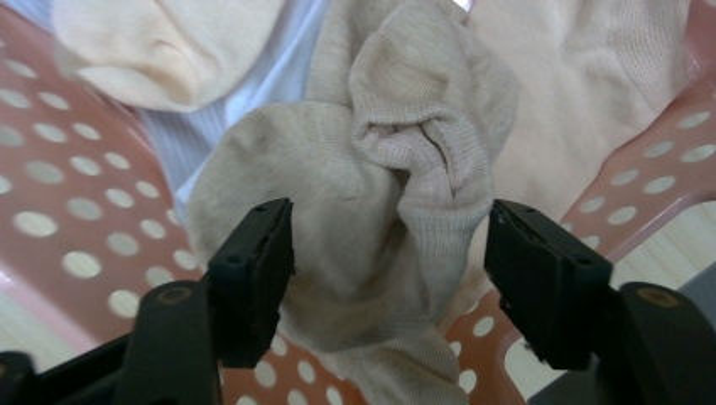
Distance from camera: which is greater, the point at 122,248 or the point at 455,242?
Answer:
point at 122,248
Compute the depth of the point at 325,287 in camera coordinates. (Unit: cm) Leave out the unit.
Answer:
9.8
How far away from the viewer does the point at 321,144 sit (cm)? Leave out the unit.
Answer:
10.0
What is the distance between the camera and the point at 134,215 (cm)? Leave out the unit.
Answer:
12.3
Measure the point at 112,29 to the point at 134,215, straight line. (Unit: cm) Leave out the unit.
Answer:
6.5
